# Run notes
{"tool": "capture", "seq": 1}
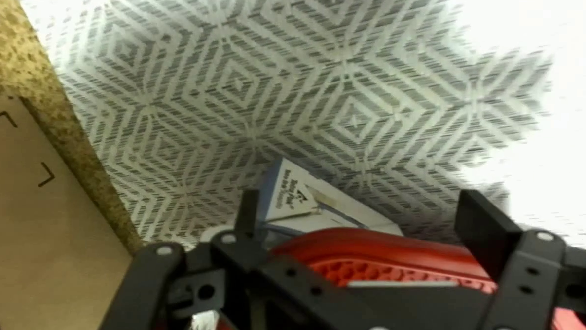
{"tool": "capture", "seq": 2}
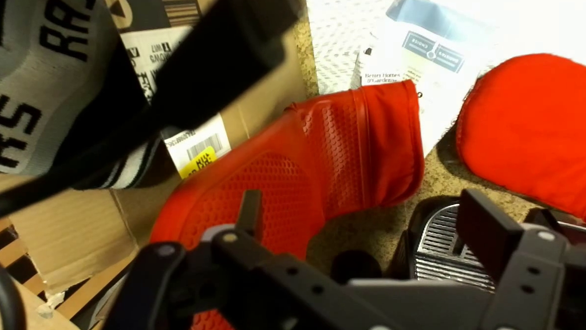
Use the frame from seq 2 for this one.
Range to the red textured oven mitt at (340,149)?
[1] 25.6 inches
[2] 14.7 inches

2

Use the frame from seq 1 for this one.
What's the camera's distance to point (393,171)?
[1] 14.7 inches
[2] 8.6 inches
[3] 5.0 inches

2

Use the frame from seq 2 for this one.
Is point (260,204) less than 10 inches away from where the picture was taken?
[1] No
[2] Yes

2

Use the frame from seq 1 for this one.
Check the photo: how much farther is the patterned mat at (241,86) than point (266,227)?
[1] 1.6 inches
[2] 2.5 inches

1

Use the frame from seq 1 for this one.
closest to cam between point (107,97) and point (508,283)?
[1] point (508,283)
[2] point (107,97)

1

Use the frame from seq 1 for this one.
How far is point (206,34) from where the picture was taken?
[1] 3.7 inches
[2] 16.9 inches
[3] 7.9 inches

3

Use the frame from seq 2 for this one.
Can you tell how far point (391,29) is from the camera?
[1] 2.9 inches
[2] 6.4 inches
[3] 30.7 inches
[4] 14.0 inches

4

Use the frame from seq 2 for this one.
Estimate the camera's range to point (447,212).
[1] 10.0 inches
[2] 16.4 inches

2

